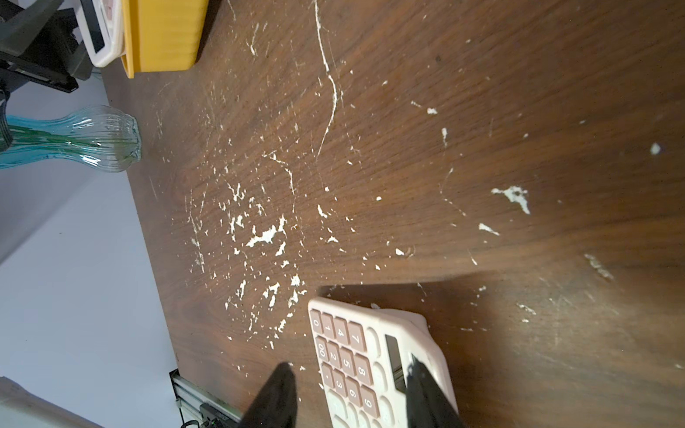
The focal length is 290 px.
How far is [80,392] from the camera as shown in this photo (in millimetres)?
613

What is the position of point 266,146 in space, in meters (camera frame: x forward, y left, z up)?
(0.268, 0.068, 0.056)

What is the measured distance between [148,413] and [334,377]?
27.68 inches

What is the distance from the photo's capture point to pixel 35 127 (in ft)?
1.519

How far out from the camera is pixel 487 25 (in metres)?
0.132

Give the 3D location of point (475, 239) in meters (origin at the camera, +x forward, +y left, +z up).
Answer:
(0.153, -0.070, -0.013)

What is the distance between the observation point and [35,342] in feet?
1.901

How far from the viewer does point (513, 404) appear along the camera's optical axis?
0.154 meters

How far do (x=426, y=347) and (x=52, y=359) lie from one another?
0.795m

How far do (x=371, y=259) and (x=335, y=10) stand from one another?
0.153 meters

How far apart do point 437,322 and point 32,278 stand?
788 millimetres

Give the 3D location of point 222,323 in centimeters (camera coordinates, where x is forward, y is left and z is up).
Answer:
(42.6, 17.3, -14.8)

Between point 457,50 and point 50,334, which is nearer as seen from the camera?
point 457,50

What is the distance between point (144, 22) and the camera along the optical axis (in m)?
0.244

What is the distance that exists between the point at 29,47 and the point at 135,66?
97 millimetres

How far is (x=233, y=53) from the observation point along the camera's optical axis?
0.275 m

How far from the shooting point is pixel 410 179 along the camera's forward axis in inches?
6.82

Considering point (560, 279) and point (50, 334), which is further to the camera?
point (50, 334)

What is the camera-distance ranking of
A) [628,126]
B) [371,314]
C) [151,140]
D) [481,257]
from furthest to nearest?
[151,140] > [371,314] > [481,257] > [628,126]

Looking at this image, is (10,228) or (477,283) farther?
(10,228)

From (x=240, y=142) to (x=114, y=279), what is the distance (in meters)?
0.592

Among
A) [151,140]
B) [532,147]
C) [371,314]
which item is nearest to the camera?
[532,147]

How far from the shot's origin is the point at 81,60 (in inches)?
12.06
